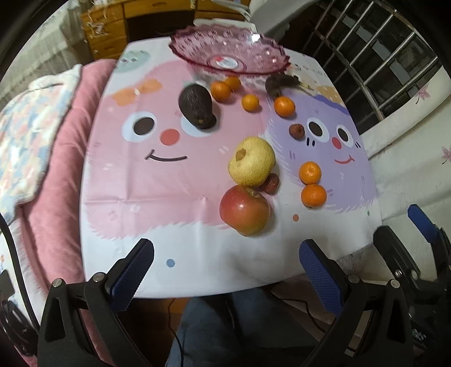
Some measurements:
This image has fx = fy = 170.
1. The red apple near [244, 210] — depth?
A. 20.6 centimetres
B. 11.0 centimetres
A
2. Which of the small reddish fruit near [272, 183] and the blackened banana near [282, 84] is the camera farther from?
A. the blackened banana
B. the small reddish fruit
A
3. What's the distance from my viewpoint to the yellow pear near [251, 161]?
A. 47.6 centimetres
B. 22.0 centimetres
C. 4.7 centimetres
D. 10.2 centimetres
B
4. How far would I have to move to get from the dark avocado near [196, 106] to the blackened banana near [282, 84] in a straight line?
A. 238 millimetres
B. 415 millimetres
A
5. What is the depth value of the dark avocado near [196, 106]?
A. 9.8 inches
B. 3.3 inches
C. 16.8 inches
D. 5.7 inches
A
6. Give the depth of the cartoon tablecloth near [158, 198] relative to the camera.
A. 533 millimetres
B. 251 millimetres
B
